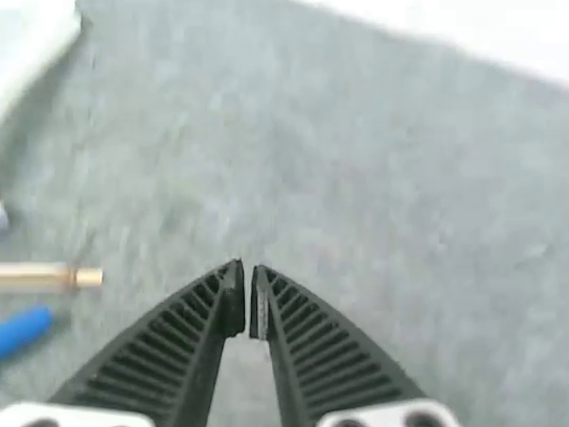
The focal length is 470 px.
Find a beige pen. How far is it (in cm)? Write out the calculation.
Pixel: (20, 277)
Opposite edges: (20, 262), (20, 293)
Size in pixels = 293 − 262 = 31 px
Physical size ≈ 1.5 cm
Distance = focal length × physical size / size in pixels = 470 × 1.5 / 31 = 22.7 cm
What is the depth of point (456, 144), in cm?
33.9
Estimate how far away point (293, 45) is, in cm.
37.6
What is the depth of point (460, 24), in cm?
41.2
